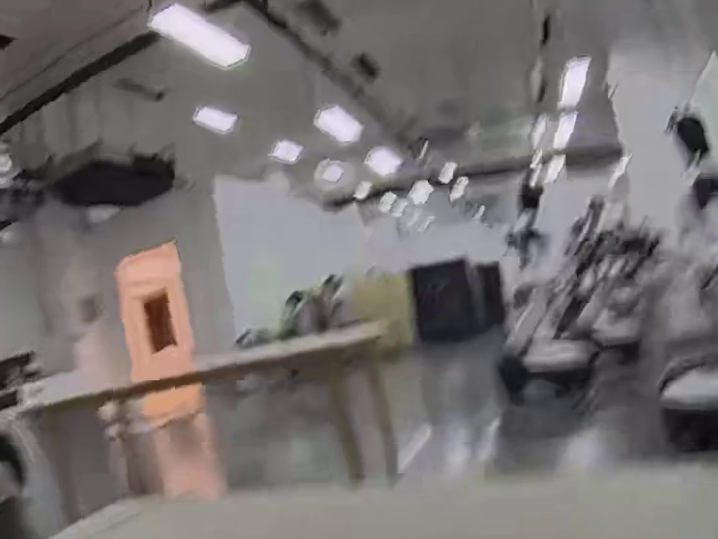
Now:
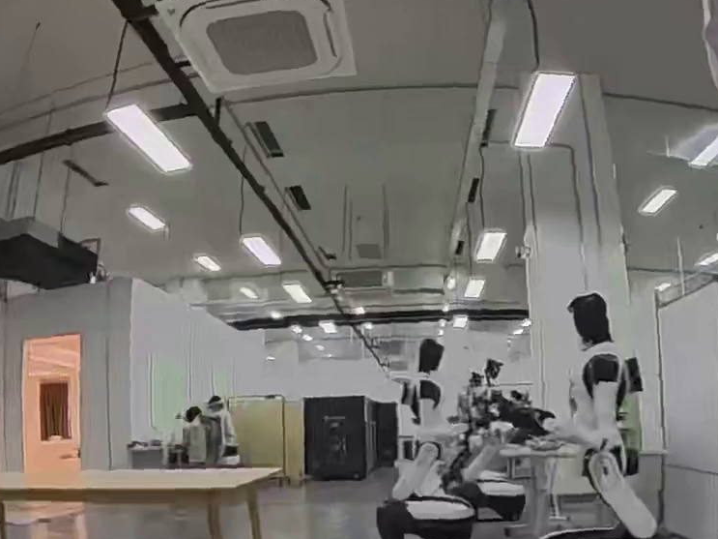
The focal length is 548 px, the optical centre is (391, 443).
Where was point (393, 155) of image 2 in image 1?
[455, 8]
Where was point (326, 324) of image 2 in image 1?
[417, 191]
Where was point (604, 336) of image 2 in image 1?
[706, 155]
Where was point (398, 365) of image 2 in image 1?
[497, 219]
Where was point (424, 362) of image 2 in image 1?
[524, 206]
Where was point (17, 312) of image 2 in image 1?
[105, 235]
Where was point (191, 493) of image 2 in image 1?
[308, 358]
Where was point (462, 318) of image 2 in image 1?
[556, 163]
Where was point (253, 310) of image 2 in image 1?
[342, 188]
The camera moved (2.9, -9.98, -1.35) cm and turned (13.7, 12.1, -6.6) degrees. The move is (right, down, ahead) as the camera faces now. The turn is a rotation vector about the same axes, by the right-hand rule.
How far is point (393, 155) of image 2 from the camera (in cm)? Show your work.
Match in image 1: (455, 8)
Lens distortion: too large to triangulate
Depth ≈ 756.0 cm
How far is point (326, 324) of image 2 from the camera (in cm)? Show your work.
Match in image 1: (417, 191)
Lens distortion: too large to triangulate
Depth ≈ 853.0 cm
